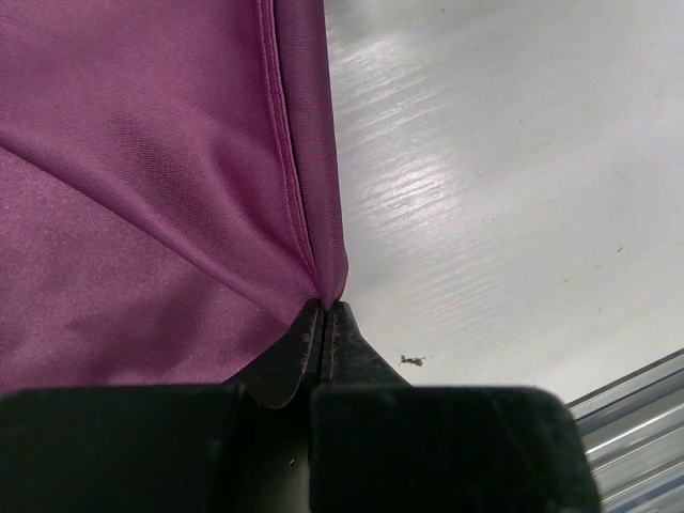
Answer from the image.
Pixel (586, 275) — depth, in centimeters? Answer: It's about 20.2 cm away.
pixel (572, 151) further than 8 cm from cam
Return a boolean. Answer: true
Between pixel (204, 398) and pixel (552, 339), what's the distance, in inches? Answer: Roughly 8.5 in in a straight line.
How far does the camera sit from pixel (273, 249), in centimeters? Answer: Somewhere near 16.3 cm.
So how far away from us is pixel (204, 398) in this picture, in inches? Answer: The depth is 1.3 in.
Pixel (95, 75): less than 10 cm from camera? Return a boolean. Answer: false
